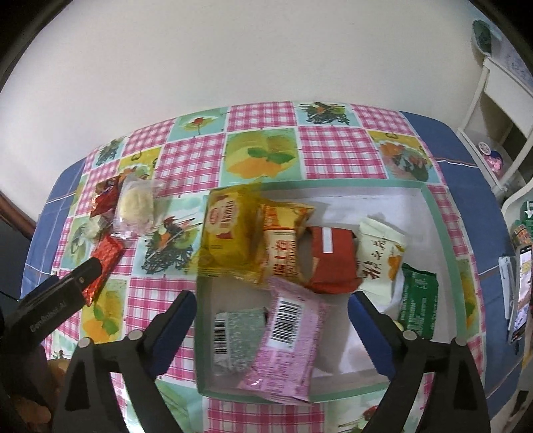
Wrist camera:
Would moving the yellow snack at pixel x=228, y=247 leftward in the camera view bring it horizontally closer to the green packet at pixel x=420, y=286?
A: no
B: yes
A

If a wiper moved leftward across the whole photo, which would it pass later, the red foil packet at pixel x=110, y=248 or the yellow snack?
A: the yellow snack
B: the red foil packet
B

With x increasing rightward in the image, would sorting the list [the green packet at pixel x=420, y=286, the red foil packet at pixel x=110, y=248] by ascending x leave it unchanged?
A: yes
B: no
B

